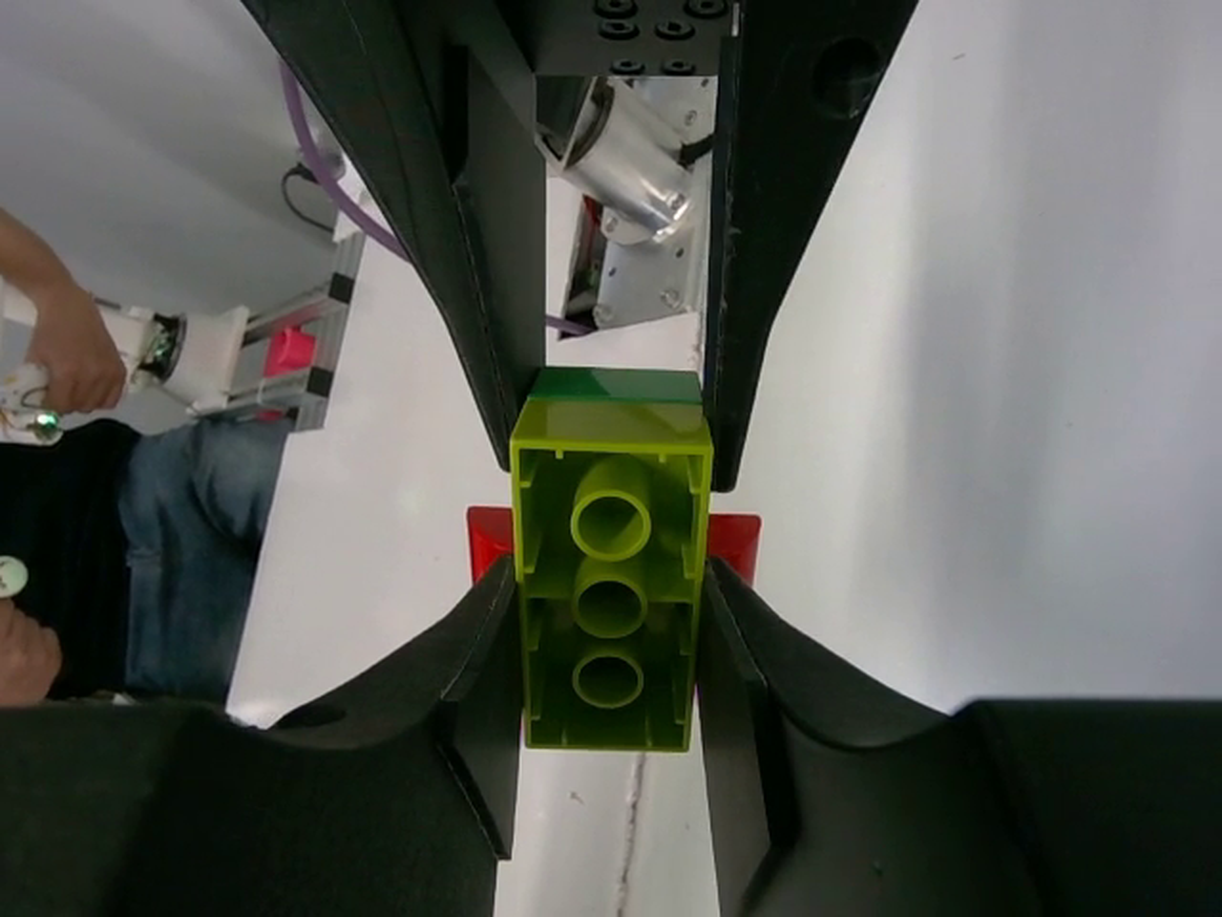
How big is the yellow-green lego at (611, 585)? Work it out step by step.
Actual size: about 7.2 cm
Opposite edges: (611, 371), (611, 749)
Size in pixels = 749 - 371 = 378 px
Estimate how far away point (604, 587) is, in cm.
13.4
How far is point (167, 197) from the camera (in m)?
1.383
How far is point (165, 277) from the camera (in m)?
1.649
